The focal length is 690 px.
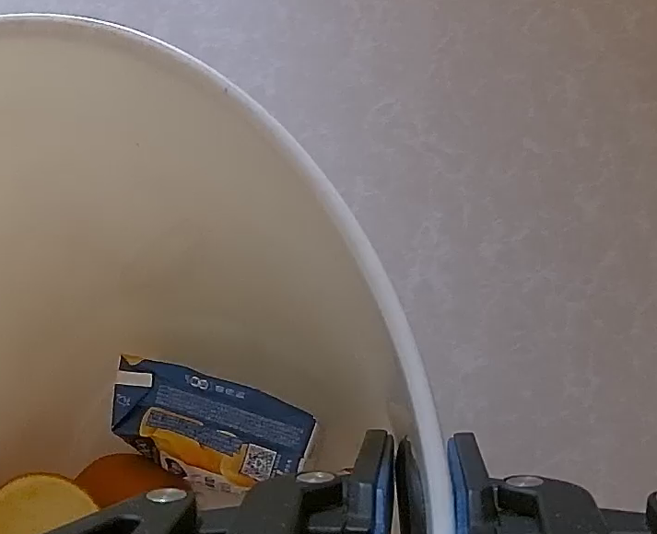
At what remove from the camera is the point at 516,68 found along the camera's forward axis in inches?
15.76

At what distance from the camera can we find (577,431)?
1.097 ft

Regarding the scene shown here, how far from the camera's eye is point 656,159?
37.3 centimetres

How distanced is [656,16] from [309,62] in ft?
0.77

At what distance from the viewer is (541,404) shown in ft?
1.12

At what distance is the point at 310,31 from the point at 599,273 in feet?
0.76

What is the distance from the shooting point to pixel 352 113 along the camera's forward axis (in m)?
0.40

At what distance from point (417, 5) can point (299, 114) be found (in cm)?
10.8

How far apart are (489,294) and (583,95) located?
5.57 inches

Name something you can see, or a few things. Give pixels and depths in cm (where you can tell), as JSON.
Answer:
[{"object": "glossy tiled floor", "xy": [536, 75], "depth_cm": 39.7}, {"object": "blue carton", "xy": [214, 430]}]

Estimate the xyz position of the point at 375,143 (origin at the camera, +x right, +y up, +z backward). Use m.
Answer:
(0.026, 0.072, -0.395)

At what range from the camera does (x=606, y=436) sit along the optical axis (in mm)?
331

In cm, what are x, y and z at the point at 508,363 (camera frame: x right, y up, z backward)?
(9.4, -5.1, -34.9)

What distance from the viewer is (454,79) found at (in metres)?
0.40

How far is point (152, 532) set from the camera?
0.263ft
